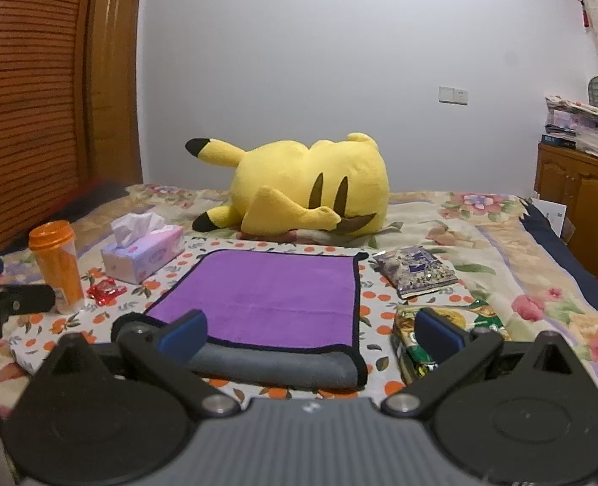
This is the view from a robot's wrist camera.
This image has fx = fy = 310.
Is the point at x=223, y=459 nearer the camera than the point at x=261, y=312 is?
Yes
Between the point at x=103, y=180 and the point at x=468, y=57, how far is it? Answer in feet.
6.2 feet
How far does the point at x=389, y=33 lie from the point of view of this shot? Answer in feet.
4.6 feet
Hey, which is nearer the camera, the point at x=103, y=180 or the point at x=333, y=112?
The point at x=103, y=180
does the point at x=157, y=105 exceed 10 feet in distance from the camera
No
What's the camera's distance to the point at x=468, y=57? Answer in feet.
4.4 feet
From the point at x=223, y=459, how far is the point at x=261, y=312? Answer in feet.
1.3 feet
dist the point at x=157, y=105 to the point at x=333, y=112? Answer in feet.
3.8 feet
